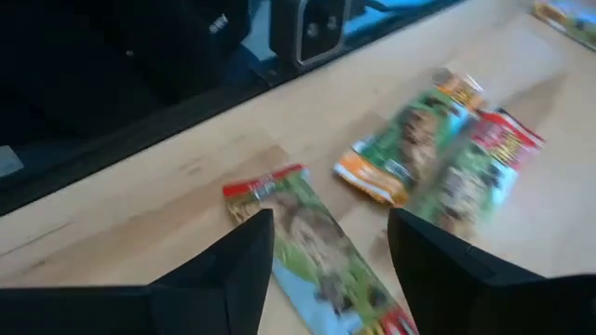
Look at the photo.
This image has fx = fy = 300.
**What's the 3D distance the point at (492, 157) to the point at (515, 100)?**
3.8 in.

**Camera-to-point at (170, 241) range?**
5.5 in.

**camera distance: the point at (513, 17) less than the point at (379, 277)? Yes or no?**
No.

